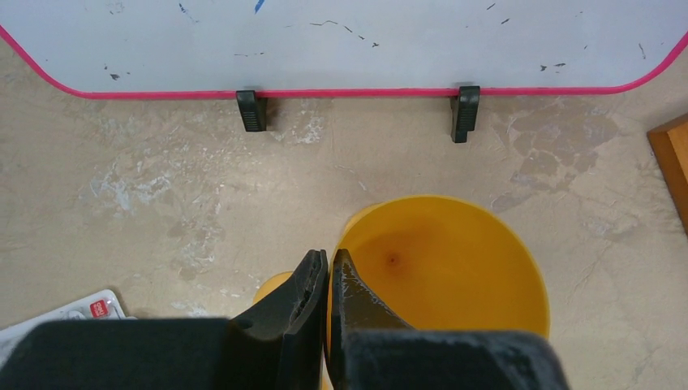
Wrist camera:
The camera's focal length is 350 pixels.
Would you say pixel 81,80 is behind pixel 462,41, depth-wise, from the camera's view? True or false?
True.
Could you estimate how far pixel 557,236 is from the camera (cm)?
28.3
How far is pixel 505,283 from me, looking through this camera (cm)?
13.7
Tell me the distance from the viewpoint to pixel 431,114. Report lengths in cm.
27.4
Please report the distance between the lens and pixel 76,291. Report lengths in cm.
29.8
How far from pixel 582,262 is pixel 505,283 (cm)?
19.8
